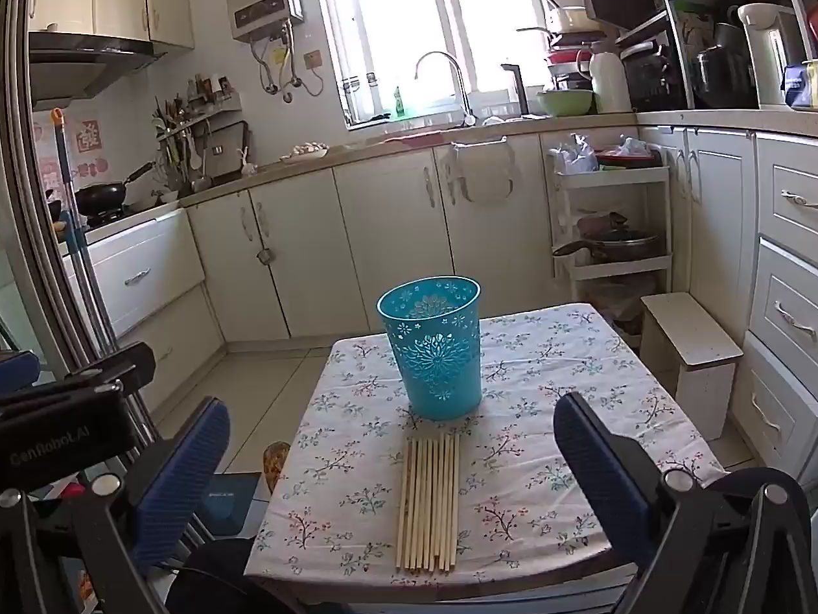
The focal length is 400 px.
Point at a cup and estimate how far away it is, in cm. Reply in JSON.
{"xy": [433, 345], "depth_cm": 45.3}
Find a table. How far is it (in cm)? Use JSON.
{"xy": [555, 491], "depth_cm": 34.2}
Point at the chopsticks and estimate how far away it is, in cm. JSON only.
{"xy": [428, 502], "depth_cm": 37.1}
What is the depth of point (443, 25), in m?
1.595
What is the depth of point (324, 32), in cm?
167.1
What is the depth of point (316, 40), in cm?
169.1
